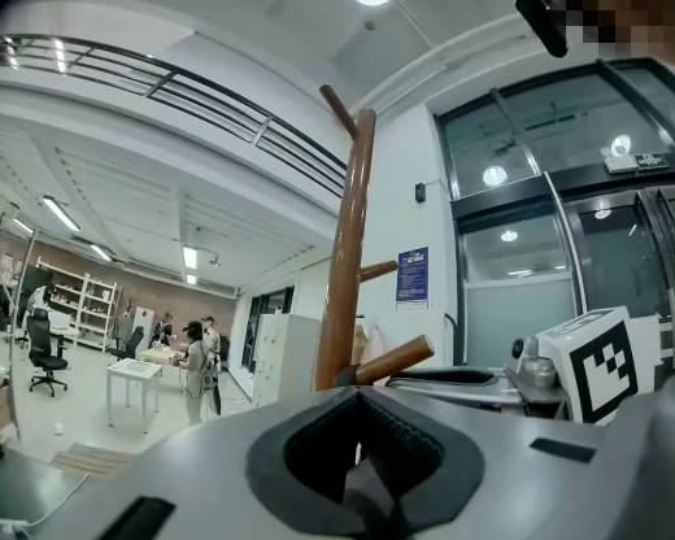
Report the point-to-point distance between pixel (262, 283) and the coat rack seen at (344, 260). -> 14.5ft
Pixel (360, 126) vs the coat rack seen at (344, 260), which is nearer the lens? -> the coat rack seen at (344, 260)
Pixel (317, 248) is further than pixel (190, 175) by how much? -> 4.9ft
